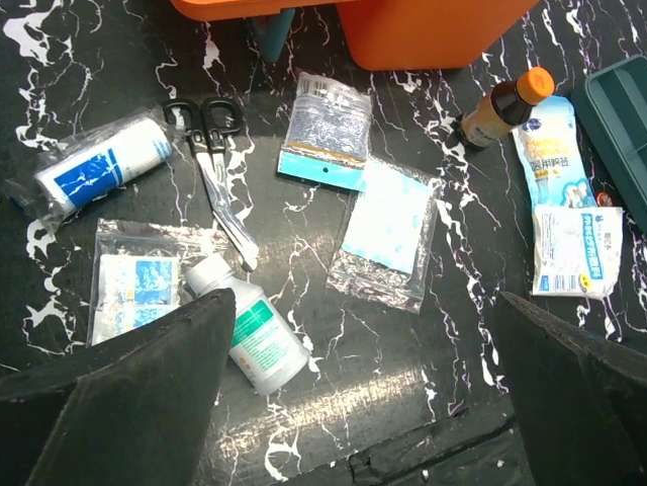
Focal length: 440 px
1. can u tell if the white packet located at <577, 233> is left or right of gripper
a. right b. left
a
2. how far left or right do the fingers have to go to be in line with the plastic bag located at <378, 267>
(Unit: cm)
right 1.0 centimetres
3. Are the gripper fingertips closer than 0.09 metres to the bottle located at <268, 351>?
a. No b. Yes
a
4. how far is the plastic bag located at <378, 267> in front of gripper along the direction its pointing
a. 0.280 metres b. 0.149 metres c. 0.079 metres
b
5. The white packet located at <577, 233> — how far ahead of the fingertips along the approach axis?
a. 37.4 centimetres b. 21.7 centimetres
b
